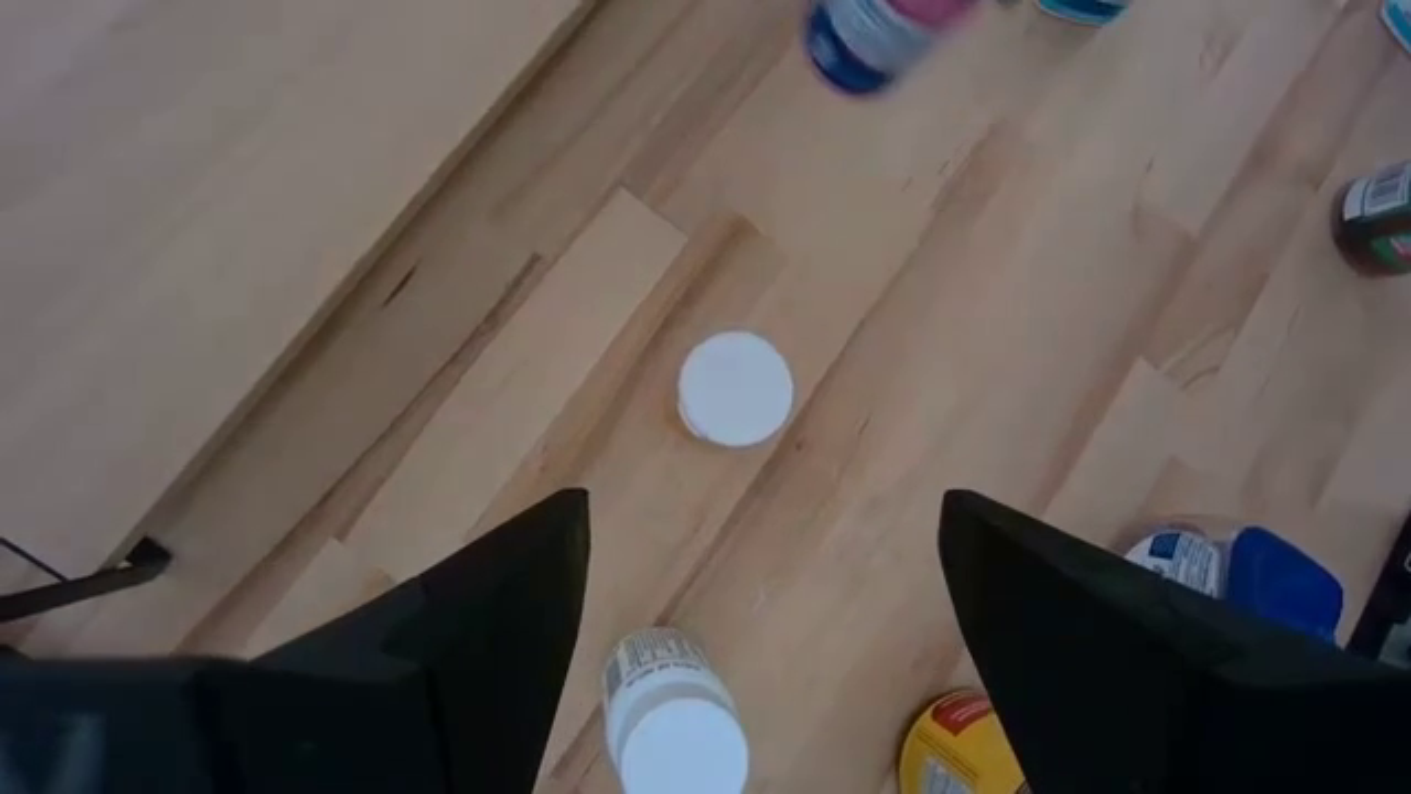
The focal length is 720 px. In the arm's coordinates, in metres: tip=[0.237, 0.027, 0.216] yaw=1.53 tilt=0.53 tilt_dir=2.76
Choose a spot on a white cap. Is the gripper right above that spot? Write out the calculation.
White cap: pixel (737, 384)
Where the gripper would land: (639, 517)
Offset right in the picture ~ 0.031 m
Offset up in the picture ~ 0.051 m
Picture right, in the arm's axes = (cos(yaw), sin(yaw)) = (cos(1.53), sin(1.53)) = (0.041, 0.999)
Picture up, in the arm's axes = (-sin(yaw), cos(yaw)) = (-0.999, 0.041)
Move = offset right * picture right + offset up * picture up = 0.031 * (0.041, 0.999) + 0.051 * (-0.999, 0.041) = (-0.050, 0.033) m
Target = tip + move = (0.237, 0.027) + (-0.050, 0.033) = (0.187, 0.060) m
Distance to move = sqrt((-0.050)**2 + 0.033**2) = 0.060 m
Lined up (within 0.02 m)? 0.060 >= 0.02, so no
